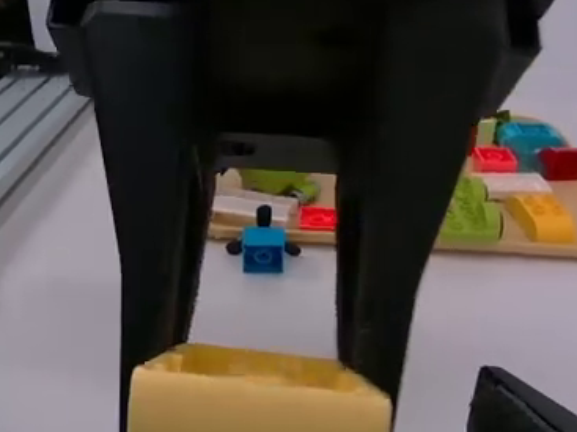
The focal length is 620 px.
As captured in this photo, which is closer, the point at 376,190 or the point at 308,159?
the point at 376,190

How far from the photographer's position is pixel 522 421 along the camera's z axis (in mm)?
83

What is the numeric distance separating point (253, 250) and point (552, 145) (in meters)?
0.358

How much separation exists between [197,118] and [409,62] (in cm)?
3.7

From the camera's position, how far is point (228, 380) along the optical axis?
0.076 metres

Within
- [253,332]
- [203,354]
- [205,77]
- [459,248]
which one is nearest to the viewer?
[203,354]

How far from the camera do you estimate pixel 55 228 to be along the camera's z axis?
0.526m

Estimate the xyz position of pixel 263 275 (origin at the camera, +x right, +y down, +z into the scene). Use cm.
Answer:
(-2.0, 4.5, 47.8)

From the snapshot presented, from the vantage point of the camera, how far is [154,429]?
0.076 metres

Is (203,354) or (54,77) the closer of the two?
(203,354)

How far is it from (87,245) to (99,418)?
0.601 feet

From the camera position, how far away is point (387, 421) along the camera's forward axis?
0.078m

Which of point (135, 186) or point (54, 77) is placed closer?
point (135, 186)

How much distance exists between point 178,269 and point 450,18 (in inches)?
2.37

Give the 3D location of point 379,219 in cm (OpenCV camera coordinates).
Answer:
(1.4, 0.0, 10.0)

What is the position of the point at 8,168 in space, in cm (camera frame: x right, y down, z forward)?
(-26.1, -4.4, 55.0)

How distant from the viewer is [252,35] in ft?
0.364

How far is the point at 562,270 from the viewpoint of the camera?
1.634 ft

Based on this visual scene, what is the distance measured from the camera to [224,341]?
416 mm

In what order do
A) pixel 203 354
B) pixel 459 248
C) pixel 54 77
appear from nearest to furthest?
pixel 203 354, pixel 459 248, pixel 54 77

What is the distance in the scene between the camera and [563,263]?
509mm

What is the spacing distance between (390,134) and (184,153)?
0.033 metres

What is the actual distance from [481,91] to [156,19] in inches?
2.13
